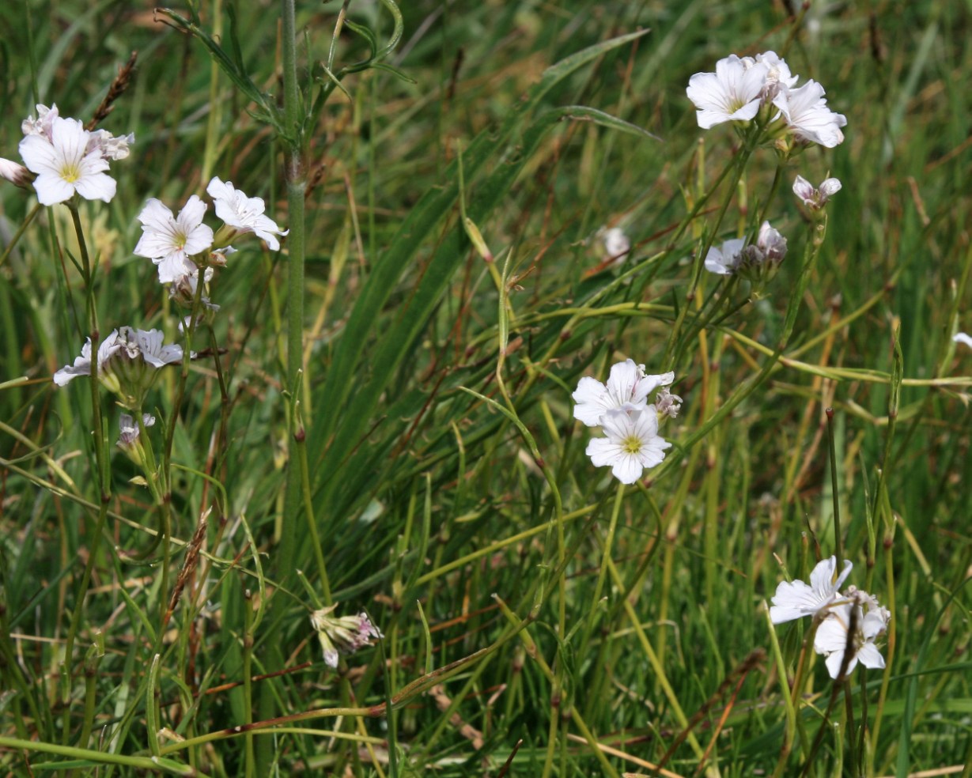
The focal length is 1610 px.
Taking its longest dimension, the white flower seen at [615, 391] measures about 27 millimeters.
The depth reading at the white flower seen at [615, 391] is 410 millimeters.
